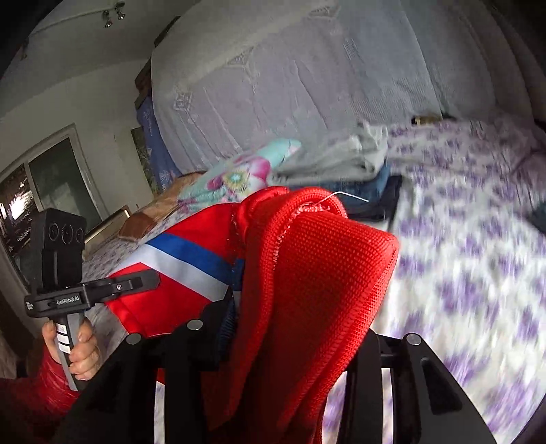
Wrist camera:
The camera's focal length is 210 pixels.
Between the surface at (313, 359) and the surface at (333, 70), the greater distance from the camera belongs to the surface at (333, 70).
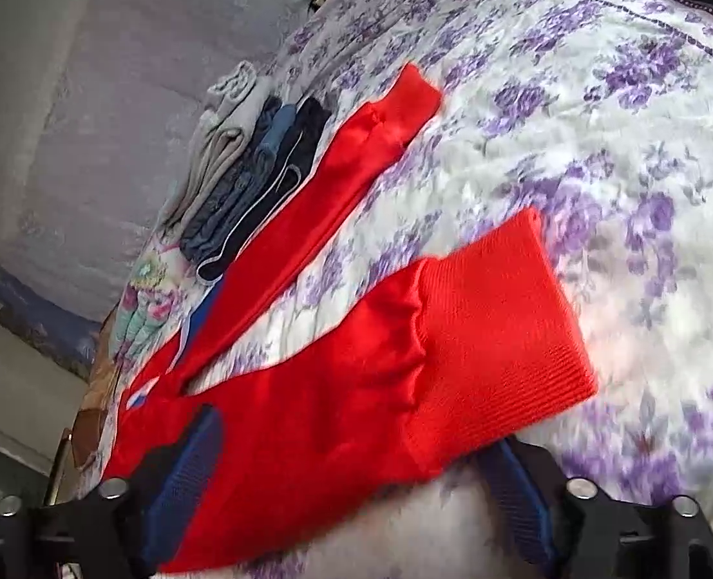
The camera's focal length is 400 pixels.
Between the surface at (387, 182) and the surface at (42, 242), the greater distance from the camera belongs to the surface at (42, 242).
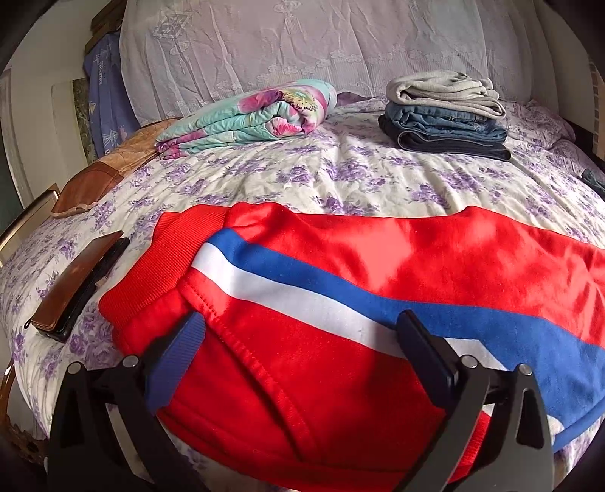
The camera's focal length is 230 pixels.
Between the surface at (124, 345) and the surface at (365, 132), the greater distance from the camera belongs to the surface at (365, 132).
